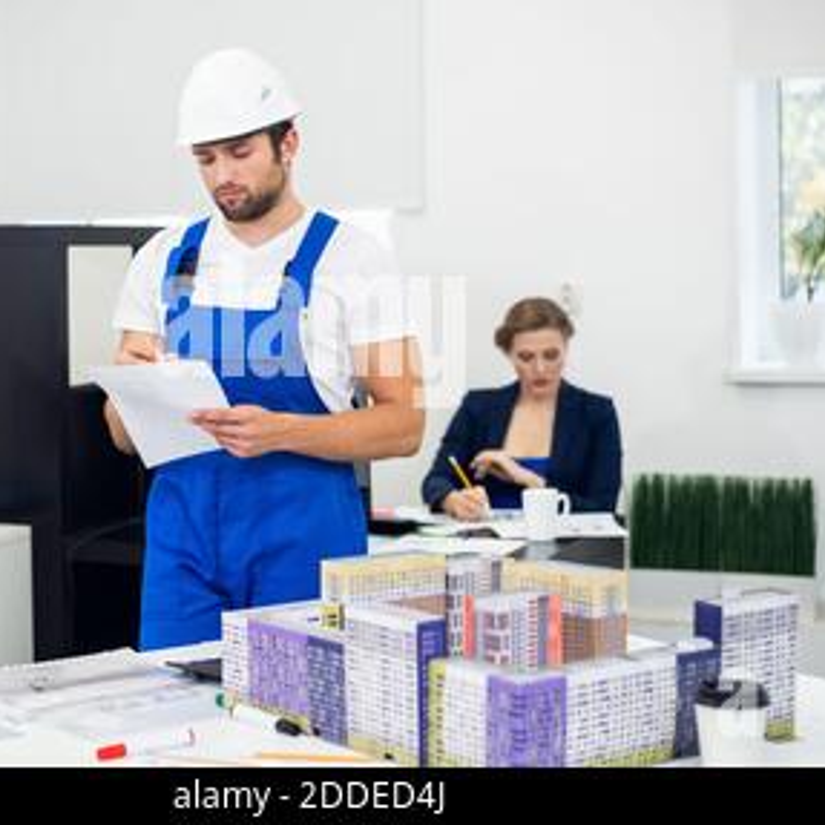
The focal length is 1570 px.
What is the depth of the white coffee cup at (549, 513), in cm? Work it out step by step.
Opposite edges: (545, 487), (545, 540)
Physical size across the view: about 11.4 cm
Size in pixels = 540 - 487 = 53 px
Depth = focal length * physical size / size in pixels = 1570 * 11.4 / 53 = 337.7 cm
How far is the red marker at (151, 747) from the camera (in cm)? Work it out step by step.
Opposite edges: (93, 754), (196, 736)
Physical size across the view: about 11.5 cm
Size in pixels = sqrt((196 - 93)^2 + (754 - 736)^2) = 105 px
Depth = focal length * physical size / size in pixels = 1570 * 11.5 / 105 = 172.0 cm
